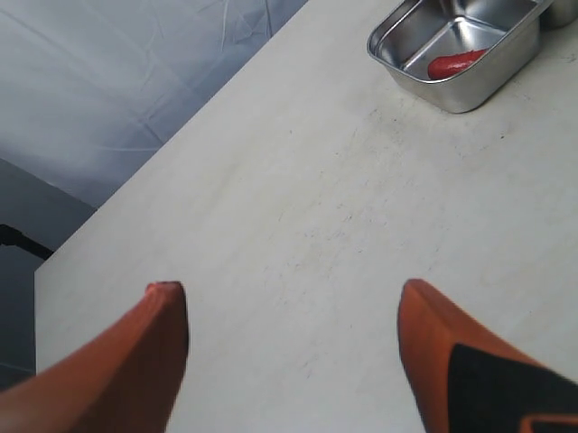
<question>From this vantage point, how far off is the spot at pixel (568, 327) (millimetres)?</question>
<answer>I'd estimate 314 millimetres.</answer>
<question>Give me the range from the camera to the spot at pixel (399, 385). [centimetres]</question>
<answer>Depth: 36 centimetres.</answer>
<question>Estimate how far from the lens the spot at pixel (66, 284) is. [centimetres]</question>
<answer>The spot at pixel (66, 284) sits about 74 centimetres away.</answer>
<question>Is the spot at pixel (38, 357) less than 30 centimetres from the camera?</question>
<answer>No</answer>
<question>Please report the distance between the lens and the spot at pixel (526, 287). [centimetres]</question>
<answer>Roughly 34 centimetres from the viewpoint.</answer>
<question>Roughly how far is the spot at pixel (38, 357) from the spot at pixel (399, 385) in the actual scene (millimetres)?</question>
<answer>Around 562 millimetres.</answer>
